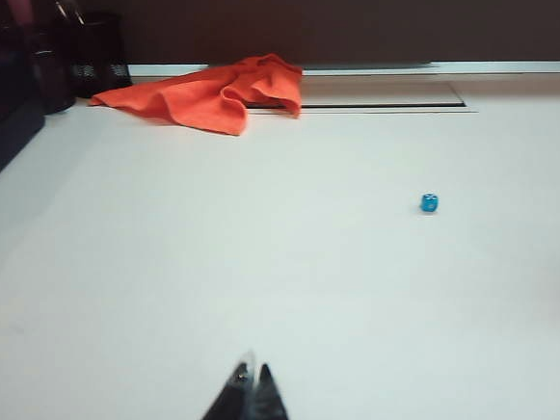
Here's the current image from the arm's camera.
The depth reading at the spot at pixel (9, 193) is 42 cm.
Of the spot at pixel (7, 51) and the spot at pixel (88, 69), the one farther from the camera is the spot at pixel (88, 69).
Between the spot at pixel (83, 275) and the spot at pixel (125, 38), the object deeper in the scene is the spot at pixel (125, 38).
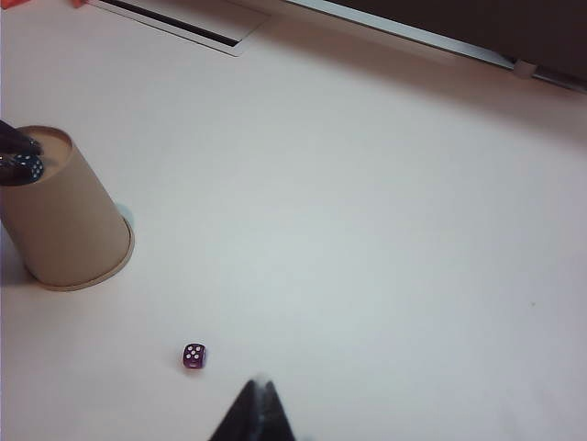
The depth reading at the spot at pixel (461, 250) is 34 cm.
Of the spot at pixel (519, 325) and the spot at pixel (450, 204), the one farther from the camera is the spot at pixel (450, 204).
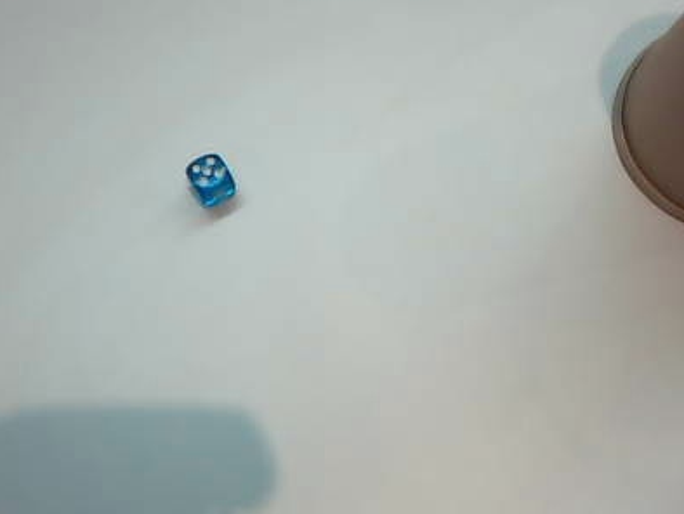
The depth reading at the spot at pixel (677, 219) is 25 cm.
